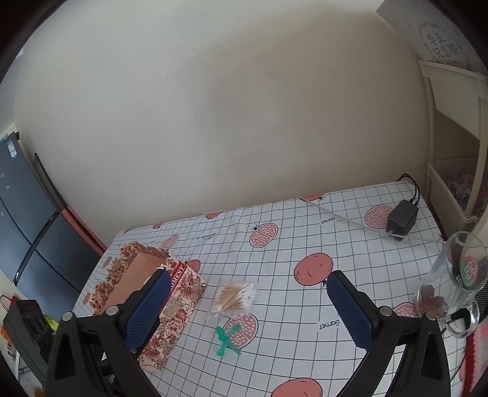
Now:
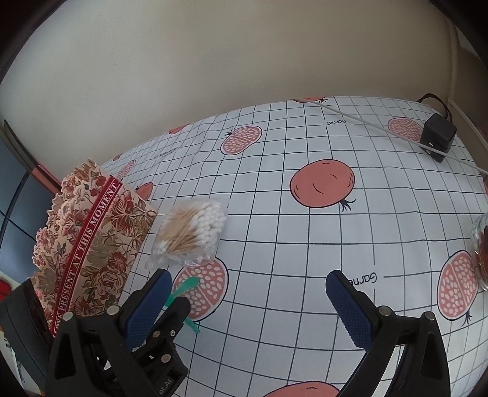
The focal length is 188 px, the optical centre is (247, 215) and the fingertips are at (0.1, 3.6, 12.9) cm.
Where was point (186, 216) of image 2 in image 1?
[233, 291]
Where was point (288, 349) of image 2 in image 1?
[290, 360]
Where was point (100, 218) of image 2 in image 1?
[173, 288]
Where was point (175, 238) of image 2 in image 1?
[227, 303]
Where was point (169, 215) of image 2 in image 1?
[220, 288]
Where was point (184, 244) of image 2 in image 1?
[233, 306]
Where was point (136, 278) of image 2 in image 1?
[194, 326]
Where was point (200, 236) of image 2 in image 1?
[243, 302]
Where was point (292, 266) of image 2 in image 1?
[292, 317]
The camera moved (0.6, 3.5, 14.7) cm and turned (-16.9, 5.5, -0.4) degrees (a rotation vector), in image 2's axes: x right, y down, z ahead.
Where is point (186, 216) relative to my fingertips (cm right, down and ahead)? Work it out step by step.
Match in image 1: (233, 291)
Lens distortion: small
Corrected for the turn = (233, 291) rotated by (16.9, -5.5, 0.4) degrees = (216, 232)
Parallax in x = 216 − 186 = 30 px
Pixels from centre = 216 − 247 = -31 px
Depth = (focal length × move right − pixels from centre × move ahead) / parallax = (188 × 0.6 − (-31) × 14.7) / 30 = (112.8 − (-455.7)) / 30 = 568.5 / 30 = 18.9 cm
Right of the camera ≈ -6.4 cm
Down from the camera ≈ 0.1 cm
From the fingertips = (right, down, depth) − fingertips = (-6.4, 0.1, 18.9) − (0.1, 3.6, 12.9) = (-6.5, -3.5, 6.0) cm
Is that point where the fingertips would close? no
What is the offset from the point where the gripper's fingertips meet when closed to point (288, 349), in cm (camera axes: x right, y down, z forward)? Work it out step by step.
Match in image 1: (290, 360)
Lens distortion: too large to triangulate
Estimated depth ≈ 11.5 cm
Right of the camera ≈ 3.1 cm
Down from the camera ≈ 10.3 cm
From the fingertips = (right, down, depth) − fingertips = (3.1, 10.3, 11.5) − (0.1, 3.6, 12.9) = (3.0, 6.7, -1.4) cm
Is that point where the fingertips would close? no
